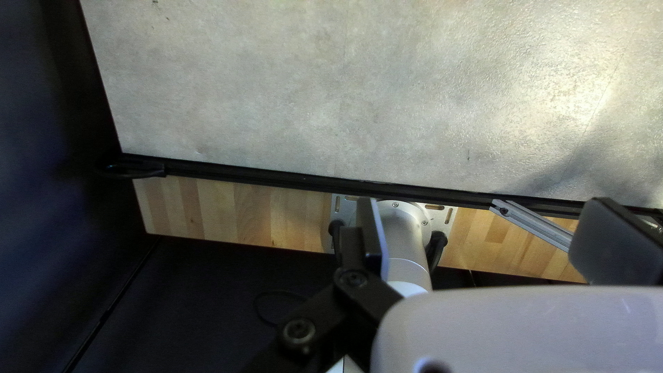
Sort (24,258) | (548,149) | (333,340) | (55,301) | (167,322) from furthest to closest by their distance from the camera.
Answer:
(167,322)
(55,301)
(24,258)
(548,149)
(333,340)

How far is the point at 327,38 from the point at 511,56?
0.682 feet

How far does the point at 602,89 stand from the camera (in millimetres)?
419

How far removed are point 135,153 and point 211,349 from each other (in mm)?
451

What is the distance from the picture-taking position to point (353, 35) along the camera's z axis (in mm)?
409

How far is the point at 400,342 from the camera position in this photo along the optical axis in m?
0.071

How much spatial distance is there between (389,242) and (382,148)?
0.125 metres

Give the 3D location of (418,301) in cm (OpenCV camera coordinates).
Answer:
(1.9, 2.3, 7.9)

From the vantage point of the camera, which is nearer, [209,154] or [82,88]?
[209,154]

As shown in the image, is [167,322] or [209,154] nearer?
[209,154]

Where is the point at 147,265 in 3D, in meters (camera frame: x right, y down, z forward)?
(-0.464, 0.182, 0.925)

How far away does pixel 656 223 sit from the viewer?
0.494 m

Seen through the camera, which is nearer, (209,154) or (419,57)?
(419,57)

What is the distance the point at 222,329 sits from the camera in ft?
2.587

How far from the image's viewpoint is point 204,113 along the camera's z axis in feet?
1.563

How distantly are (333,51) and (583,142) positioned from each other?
1.092ft

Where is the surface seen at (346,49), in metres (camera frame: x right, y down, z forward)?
(0.019, -0.166, 0.418)

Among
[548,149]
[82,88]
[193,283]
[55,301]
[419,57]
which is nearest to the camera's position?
[419,57]

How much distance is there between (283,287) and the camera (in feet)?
2.862

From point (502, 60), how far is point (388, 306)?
1.336 feet

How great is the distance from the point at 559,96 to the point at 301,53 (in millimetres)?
308

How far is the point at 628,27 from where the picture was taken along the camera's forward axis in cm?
38.2

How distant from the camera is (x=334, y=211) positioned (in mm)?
550
